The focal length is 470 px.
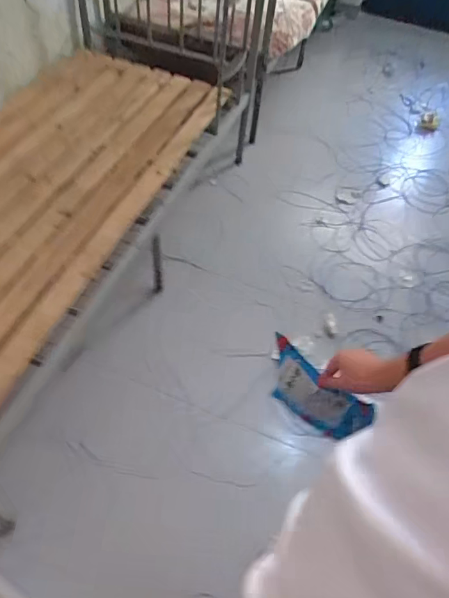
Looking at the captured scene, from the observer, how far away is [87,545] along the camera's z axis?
1359 mm

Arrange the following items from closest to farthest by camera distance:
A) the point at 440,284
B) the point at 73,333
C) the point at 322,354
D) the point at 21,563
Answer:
the point at 21,563 → the point at 73,333 → the point at 322,354 → the point at 440,284

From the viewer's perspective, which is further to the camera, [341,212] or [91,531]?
[341,212]

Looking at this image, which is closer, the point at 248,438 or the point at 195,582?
the point at 195,582

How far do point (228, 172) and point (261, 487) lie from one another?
71.23 inches

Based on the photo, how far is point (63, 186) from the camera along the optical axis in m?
1.850

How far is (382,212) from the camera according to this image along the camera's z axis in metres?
2.632

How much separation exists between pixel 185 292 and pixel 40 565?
1.087 meters

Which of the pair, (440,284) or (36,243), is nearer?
(36,243)

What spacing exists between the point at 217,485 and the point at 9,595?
2.052 feet

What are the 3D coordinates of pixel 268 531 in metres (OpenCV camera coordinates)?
(0.137, 0.717, 1.435)

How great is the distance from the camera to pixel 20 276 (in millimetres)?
1594

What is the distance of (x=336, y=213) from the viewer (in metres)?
2.533

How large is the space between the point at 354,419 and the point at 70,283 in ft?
3.274

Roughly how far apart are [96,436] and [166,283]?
0.710 m

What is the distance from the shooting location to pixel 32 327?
4.627 ft

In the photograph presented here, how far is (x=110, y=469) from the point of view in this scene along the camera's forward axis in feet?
4.682

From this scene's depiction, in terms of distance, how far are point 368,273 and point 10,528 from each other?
6.008 ft

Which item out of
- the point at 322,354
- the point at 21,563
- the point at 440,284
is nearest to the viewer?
the point at 21,563

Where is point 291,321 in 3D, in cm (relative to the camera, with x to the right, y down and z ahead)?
(29.0, 9.6, 202.6)

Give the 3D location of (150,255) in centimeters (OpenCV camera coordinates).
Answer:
(-29.6, -17.6, 187.2)

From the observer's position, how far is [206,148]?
7.412 feet

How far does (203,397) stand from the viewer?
1752 mm
